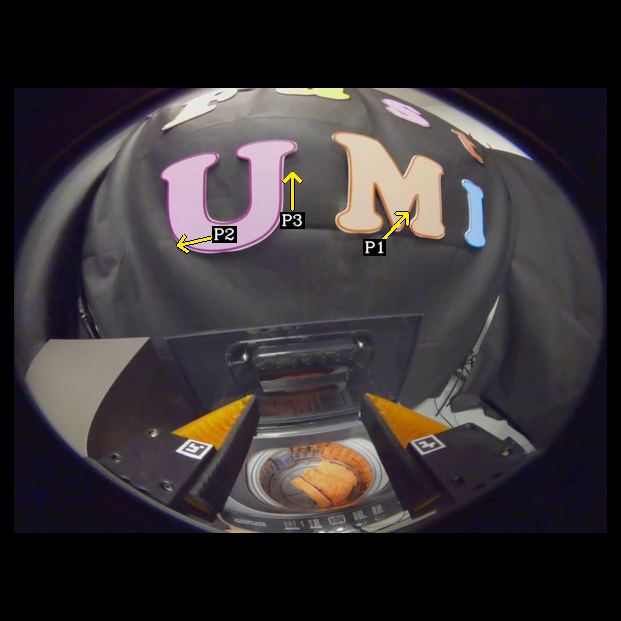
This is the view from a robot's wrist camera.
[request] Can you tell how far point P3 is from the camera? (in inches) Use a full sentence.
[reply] From the viewpoint of this photo, point P3 is 12.2 inches away.
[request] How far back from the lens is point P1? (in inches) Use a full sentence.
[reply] The photo places point P1 at a depth of 14.7 inches.
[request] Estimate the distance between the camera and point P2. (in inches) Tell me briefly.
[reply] Point P2 is at a depth of 15.0 inches.
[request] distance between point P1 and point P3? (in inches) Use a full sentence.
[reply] Going straight from point P1 to point P3 covers 10.6 inches.
